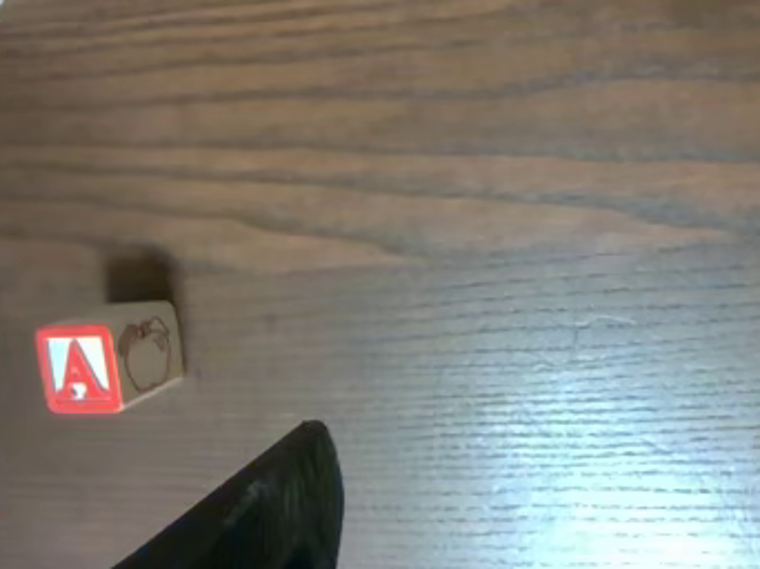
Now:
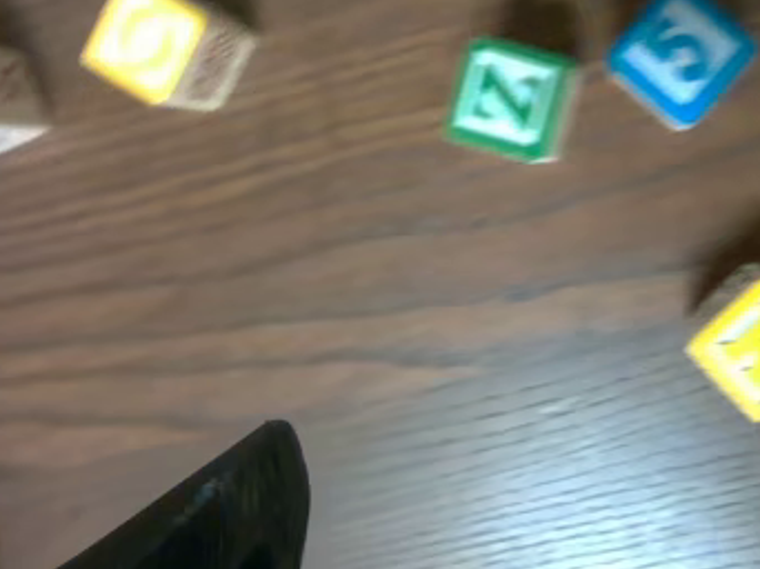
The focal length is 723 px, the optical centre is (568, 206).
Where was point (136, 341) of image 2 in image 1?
[357, 154]
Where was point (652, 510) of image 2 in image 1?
out of view
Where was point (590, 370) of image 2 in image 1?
out of view
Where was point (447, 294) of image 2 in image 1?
[705, 150]
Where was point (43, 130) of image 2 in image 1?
out of view
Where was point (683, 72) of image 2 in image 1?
out of view
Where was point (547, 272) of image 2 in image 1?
out of view
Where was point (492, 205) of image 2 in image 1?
out of view
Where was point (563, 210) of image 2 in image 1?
out of view
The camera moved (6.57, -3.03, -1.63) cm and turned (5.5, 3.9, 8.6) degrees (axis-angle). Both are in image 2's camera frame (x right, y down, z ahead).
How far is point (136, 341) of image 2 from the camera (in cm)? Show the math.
Match in image 1: (357, 154)
Lens distortion: small
Without the rotation = (357, 154) rotated by (-5.5, -3.9, -8.6) degrees = (302, 259)
Disparity in x = 302 − 136 = 166 px
Pixels from centre = 302 − 568 = -266 px
Depth = (focal length × move right − pixels from centre × move ahead) ÷ disparity = (723 × 6.57 − (-266) × (-1.63)) ÷ 166 = (4750.11 − 433.58) ÷ 166 = 4316.53 ÷ 166 = 26.0 cm
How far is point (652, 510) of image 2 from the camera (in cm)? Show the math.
Match in image 1: out of view, so can't triangulate
Depth ≈ 23.7 cm
